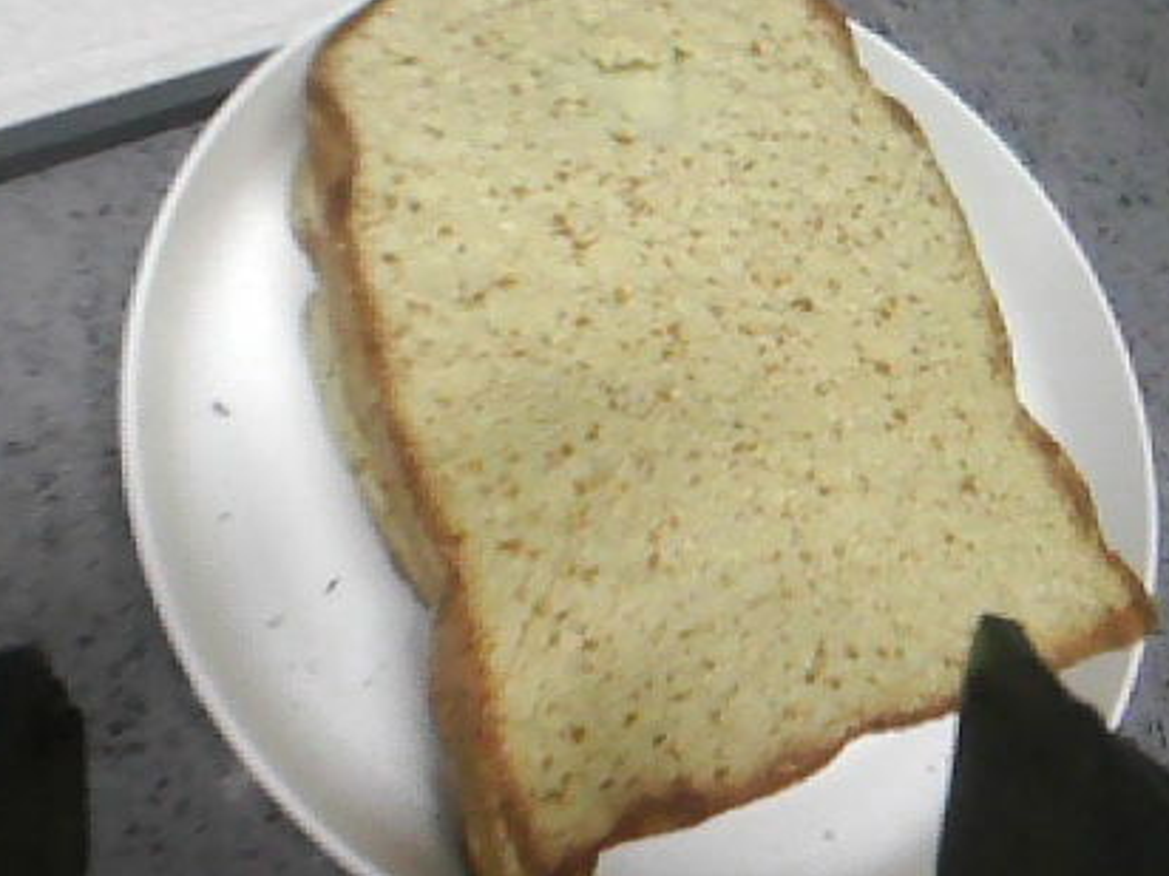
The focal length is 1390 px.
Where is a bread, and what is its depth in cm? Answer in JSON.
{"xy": [707, 472], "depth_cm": 20.8}
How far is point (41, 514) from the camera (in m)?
0.21
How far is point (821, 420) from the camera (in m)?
0.22
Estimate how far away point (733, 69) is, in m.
0.23
